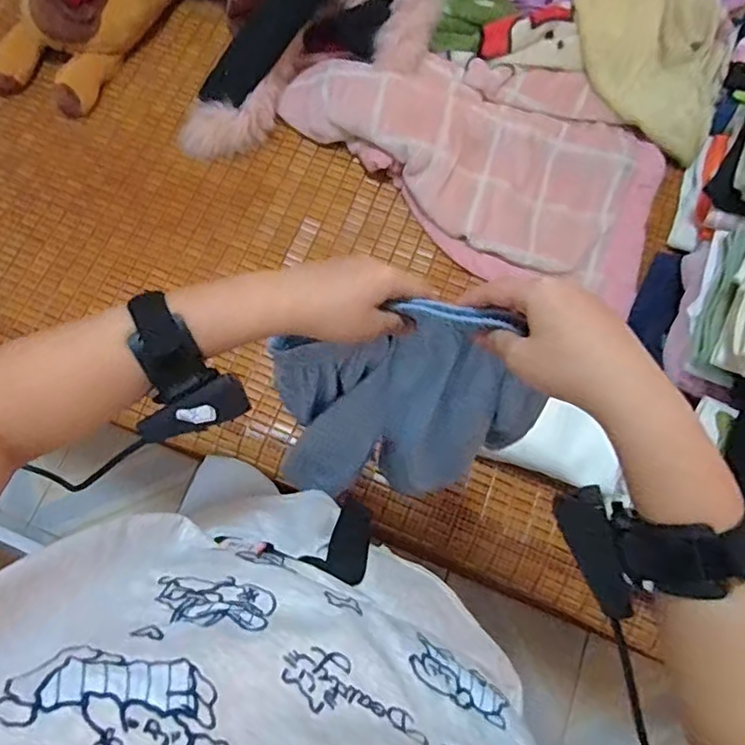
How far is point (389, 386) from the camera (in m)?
0.498
